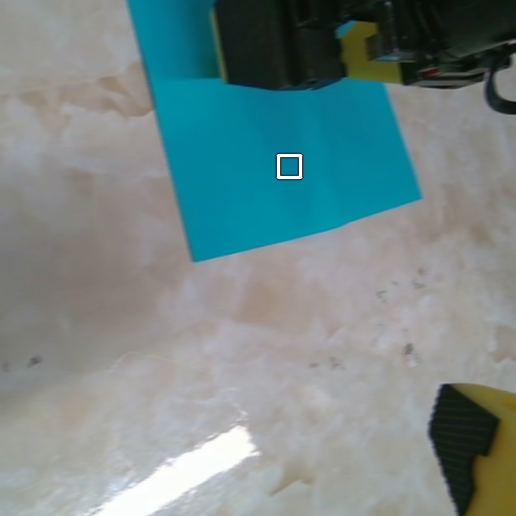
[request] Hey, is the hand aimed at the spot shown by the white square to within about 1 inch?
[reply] nope
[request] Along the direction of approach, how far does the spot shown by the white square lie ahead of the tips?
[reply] about 7.1 inches
